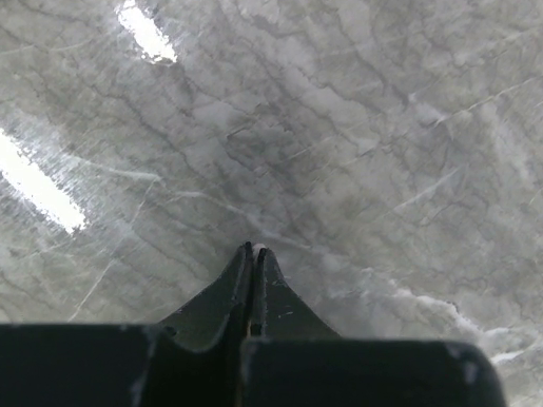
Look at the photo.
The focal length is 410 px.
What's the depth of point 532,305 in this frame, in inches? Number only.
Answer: 7
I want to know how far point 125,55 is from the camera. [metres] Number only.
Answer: 0.13
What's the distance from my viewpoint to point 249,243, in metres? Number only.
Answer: 0.15
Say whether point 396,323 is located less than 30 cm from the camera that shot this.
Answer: Yes.
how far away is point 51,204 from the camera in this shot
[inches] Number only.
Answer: 5
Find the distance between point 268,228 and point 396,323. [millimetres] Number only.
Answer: 72
